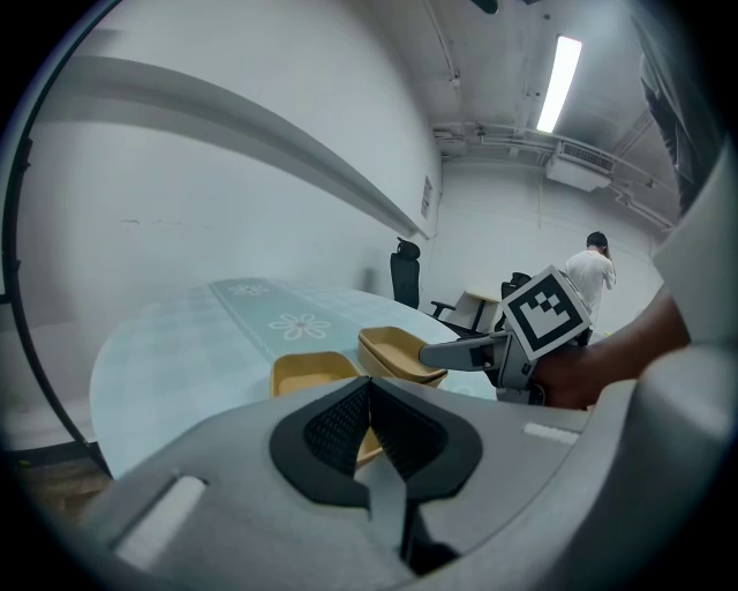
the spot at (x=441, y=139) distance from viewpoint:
219 centimetres
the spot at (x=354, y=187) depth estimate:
126 centimetres
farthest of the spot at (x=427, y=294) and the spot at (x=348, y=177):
the spot at (x=427, y=294)
